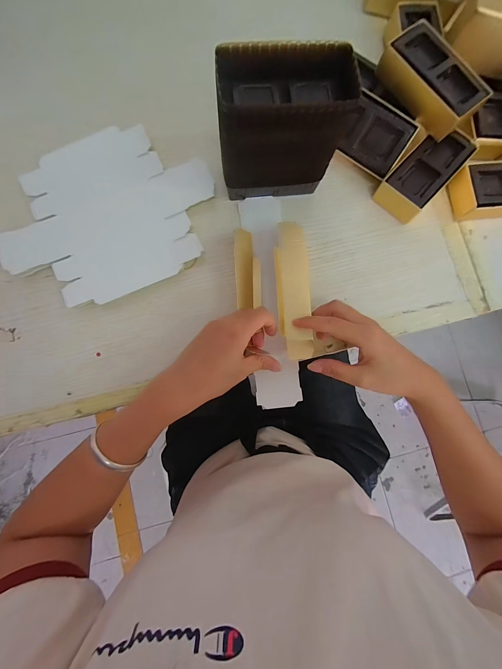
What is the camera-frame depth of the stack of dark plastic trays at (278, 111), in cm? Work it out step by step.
Opposite edges: (287, 42), (287, 196)
Physical span across the line of sight ≈ 15.7 cm
Span in the image = 196 − 42 = 154 px
Focal length ≈ 260 px
Distance from the camera = focal length × physical span ÷ span in the image = 260 × 15.7 ÷ 154 = 26.5 cm
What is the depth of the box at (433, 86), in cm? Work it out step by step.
Opposite edges: (394, 39), (465, 119)
Physical span across the line of sight ≈ 12.2 cm
Span in the image = √((465 − 394)² + (119 − 39)²) = 107 px
Distance from the camera = focal length × physical span ÷ span in the image = 260 × 12.2 ÷ 107 = 29.6 cm
